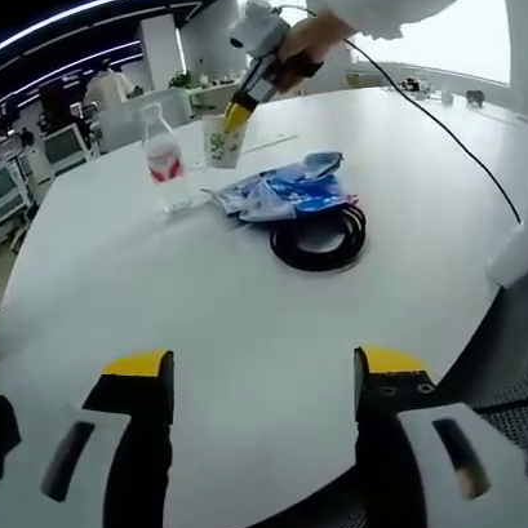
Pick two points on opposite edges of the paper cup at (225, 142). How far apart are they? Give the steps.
Physical size: about 5.8 cm
Edges: (204, 142), (242, 142)
Apparent size = 242 - 204 = 38 px
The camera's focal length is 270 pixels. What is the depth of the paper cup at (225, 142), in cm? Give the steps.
Depth = focal length * physical size / apparent size = 270 * 5.8 / 38 = 41.2 cm
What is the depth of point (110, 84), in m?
2.172
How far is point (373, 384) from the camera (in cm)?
8.0
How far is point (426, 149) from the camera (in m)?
0.530
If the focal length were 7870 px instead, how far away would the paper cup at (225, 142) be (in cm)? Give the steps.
Depth = focal length * physical size / apparent size = 7870 * 5.8 / 38 = 1201.2 cm
